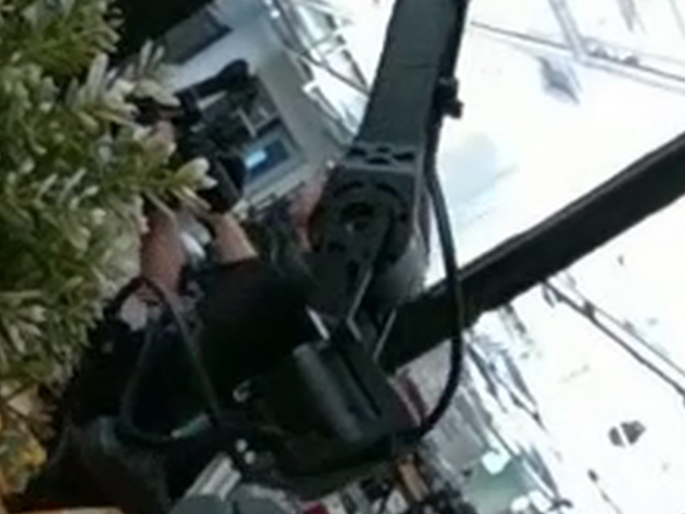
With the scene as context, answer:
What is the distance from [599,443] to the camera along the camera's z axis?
14.615ft

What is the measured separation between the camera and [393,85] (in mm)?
660

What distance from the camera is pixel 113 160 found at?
241 mm

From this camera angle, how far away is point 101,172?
0.239 metres

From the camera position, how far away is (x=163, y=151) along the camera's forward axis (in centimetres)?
25.4

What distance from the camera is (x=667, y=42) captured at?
13.522 feet

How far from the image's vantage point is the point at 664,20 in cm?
409.9

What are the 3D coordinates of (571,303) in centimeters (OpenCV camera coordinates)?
(96.7, 21.8, 465.2)

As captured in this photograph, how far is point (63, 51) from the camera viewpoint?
24.0cm

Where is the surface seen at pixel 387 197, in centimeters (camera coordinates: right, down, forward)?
(2.3, -3.3, 60.7)

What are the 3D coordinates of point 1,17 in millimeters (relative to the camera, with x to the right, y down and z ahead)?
(-77, -54, 225)

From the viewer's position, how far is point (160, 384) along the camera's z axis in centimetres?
56.7
